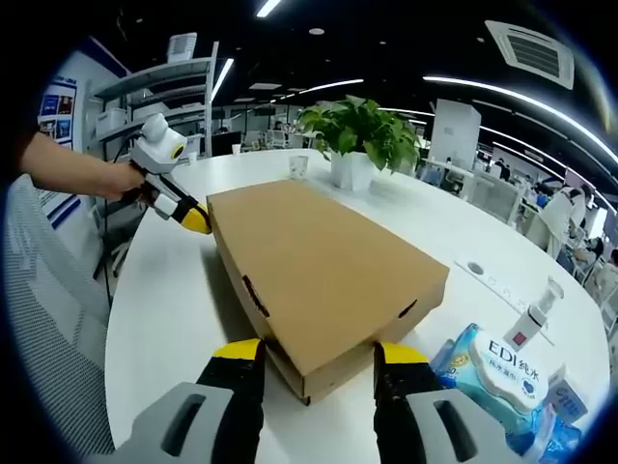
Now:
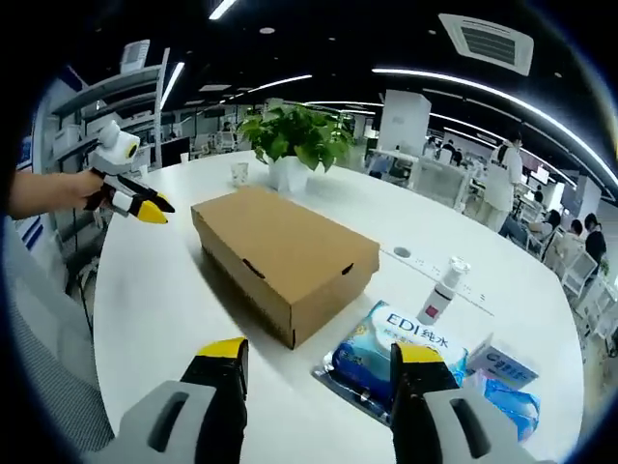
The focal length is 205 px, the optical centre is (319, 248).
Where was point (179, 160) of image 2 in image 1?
[230, 152]
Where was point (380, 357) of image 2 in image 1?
[484, 392]
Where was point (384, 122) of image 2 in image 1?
[436, 132]
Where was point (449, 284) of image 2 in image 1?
[543, 309]
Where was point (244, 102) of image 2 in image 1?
[295, 103]
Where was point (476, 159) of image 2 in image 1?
[523, 177]
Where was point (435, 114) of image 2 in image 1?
[484, 127]
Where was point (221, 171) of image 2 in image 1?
[276, 164]
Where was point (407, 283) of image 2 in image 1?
[484, 304]
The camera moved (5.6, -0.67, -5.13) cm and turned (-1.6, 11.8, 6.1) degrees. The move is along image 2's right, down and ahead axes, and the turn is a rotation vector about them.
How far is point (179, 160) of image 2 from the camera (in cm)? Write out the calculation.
Match in image 1: (230, 152)
Lens distortion: too large to triangulate
Estimated depth ≈ 195.1 cm
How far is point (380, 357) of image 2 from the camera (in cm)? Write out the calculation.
Match in image 1: (484, 392)
Lens distortion: too large to triangulate
Estimated depth ≈ 15.8 cm
